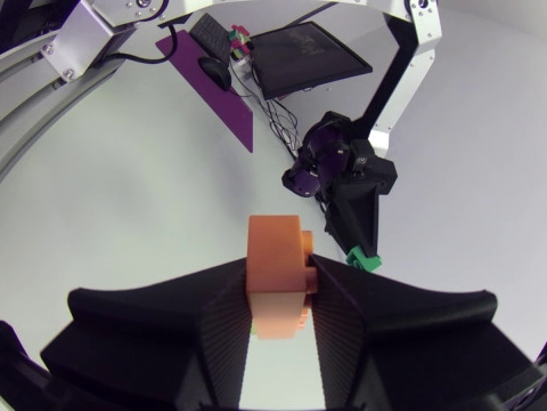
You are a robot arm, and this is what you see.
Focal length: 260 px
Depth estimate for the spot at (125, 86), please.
The spot at (125, 86) sits about 294 mm away.
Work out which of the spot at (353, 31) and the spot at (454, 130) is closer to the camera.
The spot at (454, 130) is nearer the lens.
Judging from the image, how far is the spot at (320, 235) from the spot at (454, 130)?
Just about 707 mm.
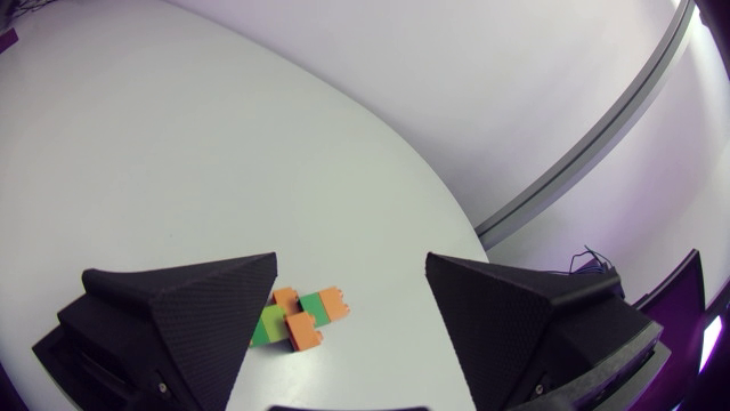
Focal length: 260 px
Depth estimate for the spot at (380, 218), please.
The spot at (380, 218) sits about 425 mm away.
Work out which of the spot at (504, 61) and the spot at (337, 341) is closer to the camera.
The spot at (337, 341) is nearer the lens.
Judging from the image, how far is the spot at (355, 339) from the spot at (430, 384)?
Just about 133 mm.
